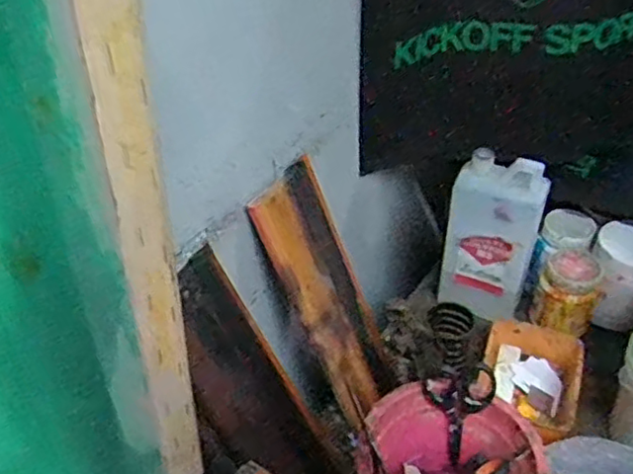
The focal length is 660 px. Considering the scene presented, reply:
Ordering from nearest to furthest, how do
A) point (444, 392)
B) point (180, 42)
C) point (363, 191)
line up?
point (180, 42)
point (444, 392)
point (363, 191)

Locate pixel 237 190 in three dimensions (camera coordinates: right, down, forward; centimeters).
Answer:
(-6.8, -4.1, 57.0)

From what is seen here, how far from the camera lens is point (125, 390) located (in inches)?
12.32

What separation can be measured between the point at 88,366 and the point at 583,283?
1.895 ft

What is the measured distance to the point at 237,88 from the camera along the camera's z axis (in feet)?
1.843

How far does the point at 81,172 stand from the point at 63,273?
41 mm

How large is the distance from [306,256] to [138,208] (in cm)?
36.1

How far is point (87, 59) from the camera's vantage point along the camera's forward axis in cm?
20.5

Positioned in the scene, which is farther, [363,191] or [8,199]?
[363,191]

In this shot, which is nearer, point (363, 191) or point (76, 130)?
point (76, 130)

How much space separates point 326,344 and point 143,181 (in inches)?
16.42

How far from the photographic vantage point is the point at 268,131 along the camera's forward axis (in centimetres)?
59.3

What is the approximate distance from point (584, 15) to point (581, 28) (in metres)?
0.012

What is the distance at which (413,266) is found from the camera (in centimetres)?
79.8

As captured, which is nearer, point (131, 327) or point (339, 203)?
point (131, 327)

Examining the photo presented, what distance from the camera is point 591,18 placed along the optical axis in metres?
0.594

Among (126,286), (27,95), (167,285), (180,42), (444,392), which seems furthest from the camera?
(444,392)

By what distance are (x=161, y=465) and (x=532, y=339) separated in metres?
0.484

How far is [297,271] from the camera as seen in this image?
0.602m

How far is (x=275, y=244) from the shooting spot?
585 millimetres

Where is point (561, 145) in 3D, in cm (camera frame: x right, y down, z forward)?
(29.2, -10.9, 78.2)

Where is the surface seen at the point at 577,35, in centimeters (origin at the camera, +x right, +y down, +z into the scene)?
(24.8, -19.3, 62.4)

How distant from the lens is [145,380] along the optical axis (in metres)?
0.325
